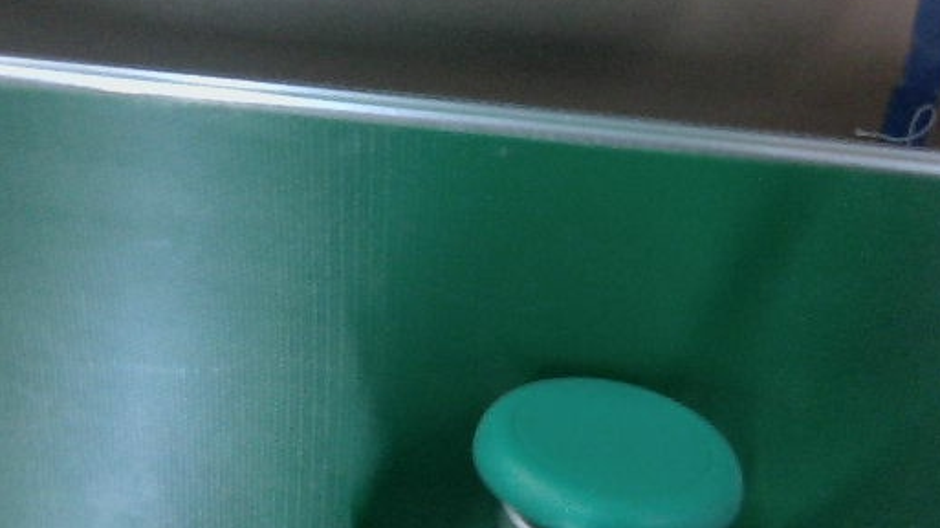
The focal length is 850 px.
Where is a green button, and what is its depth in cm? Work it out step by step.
Location: (605, 464)
Opposite edges: (474, 439), (740, 492)
Apparent size = √((740 - 474)² + (492 - 439)²) = 271 px
True size ≈ 4.0 cm
Distance from the camera = focal length × true size / apparent size = 850 × 4.0 / 271 = 12.5 cm
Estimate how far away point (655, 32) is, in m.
0.18
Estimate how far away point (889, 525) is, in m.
0.14
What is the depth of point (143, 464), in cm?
15.2
